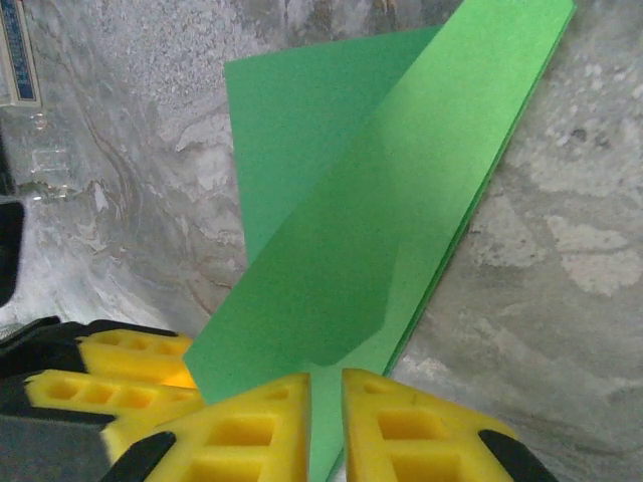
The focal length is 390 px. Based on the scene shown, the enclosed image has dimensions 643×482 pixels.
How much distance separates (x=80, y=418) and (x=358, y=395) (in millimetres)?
93

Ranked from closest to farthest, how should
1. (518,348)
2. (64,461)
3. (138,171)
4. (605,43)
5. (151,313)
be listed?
1. (605,43)
2. (518,348)
3. (64,461)
4. (138,171)
5. (151,313)

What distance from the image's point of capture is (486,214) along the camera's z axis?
0.270ft

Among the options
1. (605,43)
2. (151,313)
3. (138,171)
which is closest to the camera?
(605,43)

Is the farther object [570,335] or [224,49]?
[224,49]

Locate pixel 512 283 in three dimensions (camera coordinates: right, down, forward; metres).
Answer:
(0.040, 0.009, 0.082)

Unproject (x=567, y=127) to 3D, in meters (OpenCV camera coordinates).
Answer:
(0.044, -0.020, 0.069)

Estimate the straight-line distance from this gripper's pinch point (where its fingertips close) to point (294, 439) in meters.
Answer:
0.030

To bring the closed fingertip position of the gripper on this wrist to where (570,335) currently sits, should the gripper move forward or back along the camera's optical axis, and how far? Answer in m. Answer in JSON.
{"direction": "back", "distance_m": 0.017}

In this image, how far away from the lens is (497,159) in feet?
0.253

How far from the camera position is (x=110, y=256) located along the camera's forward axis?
0.254m

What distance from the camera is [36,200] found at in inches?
14.38

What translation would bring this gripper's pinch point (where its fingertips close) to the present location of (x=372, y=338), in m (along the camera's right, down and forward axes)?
(0.012, -0.009, 0.012)

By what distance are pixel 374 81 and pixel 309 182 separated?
3.3cm

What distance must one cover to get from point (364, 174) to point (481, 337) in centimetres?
4.6

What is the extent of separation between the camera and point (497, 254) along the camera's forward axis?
83 millimetres

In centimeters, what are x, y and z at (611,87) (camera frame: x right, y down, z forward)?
(4.8, -2.5, 6.4)

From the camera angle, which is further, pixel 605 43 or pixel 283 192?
pixel 283 192

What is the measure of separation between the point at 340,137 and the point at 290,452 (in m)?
0.074

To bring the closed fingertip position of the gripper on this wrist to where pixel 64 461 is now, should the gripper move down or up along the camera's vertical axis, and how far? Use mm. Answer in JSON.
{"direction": "down", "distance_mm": 31}

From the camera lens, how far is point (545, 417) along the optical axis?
8.3 centimetres

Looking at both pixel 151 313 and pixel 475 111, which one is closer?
pixel 475 111

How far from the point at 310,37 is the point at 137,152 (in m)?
0.125

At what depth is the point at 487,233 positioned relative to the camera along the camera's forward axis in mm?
83

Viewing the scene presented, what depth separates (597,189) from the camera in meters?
0.068

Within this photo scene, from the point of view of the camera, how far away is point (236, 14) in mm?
123

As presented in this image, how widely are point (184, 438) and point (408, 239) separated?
0.198 ft
